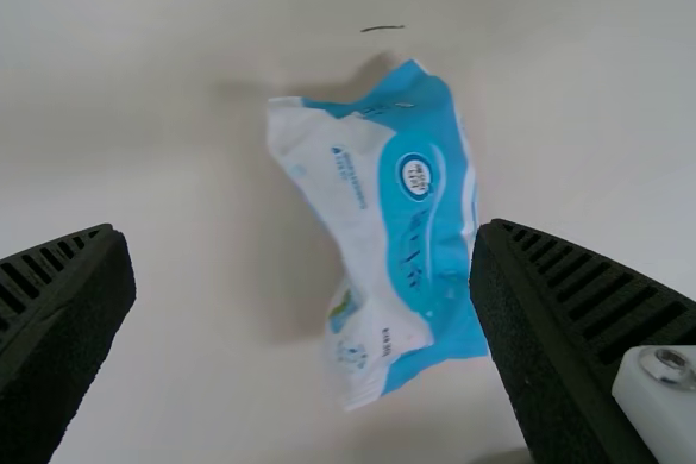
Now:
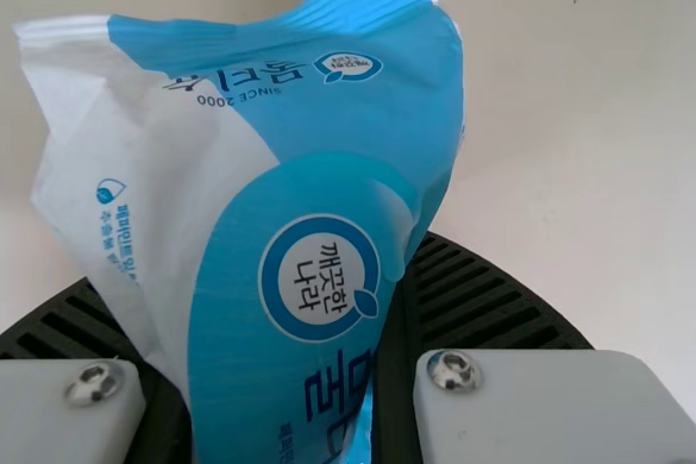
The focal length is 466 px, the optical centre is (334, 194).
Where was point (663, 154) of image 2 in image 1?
[611, 50]
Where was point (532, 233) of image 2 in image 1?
[546, 121]
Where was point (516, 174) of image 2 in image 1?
[524, 85]
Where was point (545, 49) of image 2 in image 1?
[518, 4]
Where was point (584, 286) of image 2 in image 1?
[589, 147]
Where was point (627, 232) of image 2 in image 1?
[605, 106]
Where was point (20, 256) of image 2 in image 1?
[241, 210]
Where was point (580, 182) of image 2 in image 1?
[565, 81]
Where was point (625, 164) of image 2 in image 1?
[589, 63]
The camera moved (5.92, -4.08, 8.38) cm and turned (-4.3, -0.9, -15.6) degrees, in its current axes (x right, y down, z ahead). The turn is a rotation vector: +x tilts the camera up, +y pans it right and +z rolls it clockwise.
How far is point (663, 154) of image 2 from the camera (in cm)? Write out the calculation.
In image 1: (611, 50)
Lens distortion: small
Without the rotation = (611, 50) rotated by (4.3, 0.9, 15.6) degrees = (661, 94)
Disparity in y = 94 - 154 = -60 px
Pixels from centre = 94 - 194 = -100 px
Depth = (focal length × move down - pixels from centre × move ahead) / disparity = (466 × (-4.08) - (-100) × 8.38) / (-60) = (-1901.28 - (-838)) / (-60) = -1063.28 / (-60) = 17.7 cm
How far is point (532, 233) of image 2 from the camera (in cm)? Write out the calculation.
In image 1: (546, 121)
Lens distortion: small
Without the rotation = (546, 121) rotated by (4.3, 0.9, 15.6) degrees = (574, 147)
Disparity in y = 147 - 233 = -86 px
Pixels from centre = 147 - 194 = -47 px
Depth = (focal length × move down - pixels from centre × move ahead) / disparity = (466 × (-4.08) - (-47) × 8.38) / (-86) = (-1901.28 - (-393.86)) / (-86) = -1507.42 / (-86) = 17.5 cm
